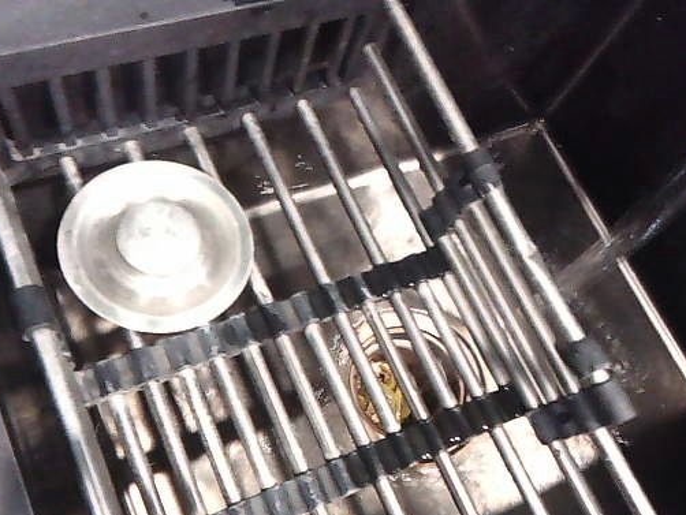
**Question:** Any idea how wide the round metal strainer plug is? Answer in a sentence.
**Answer:** I'd put it at 8.6 cm.

**Question:** how far away is the round metal strainer plug from the camera in this shot
Answer in a sentence.
**Answer:** I'd say 27.8 cm.

